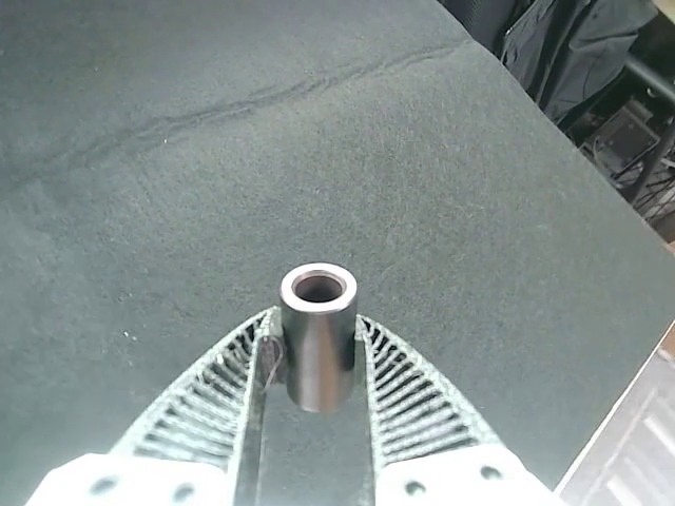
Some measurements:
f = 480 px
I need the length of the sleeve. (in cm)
approximately 4.1 centimetres
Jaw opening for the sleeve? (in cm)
approximately 1.8 centimetres
